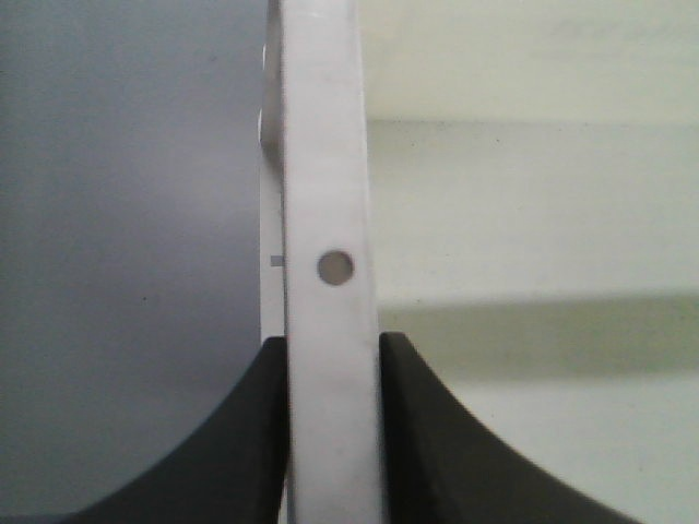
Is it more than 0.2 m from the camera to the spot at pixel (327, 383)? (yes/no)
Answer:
no
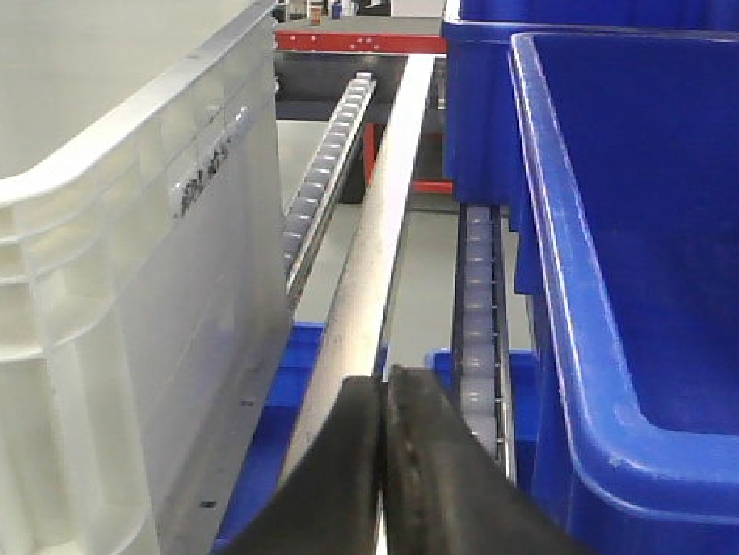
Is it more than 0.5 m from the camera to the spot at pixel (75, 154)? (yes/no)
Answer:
no
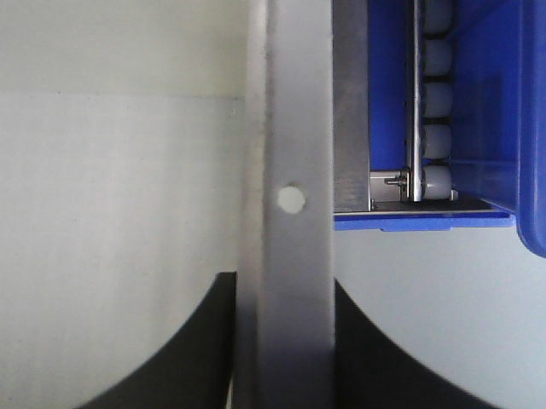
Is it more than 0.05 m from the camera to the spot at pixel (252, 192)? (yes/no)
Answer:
yes
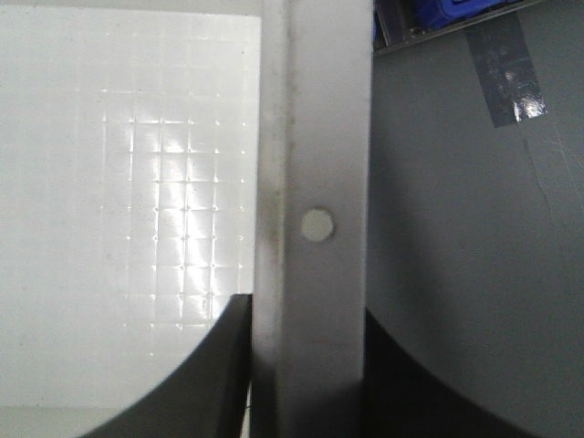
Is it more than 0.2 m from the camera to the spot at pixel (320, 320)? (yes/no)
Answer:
no
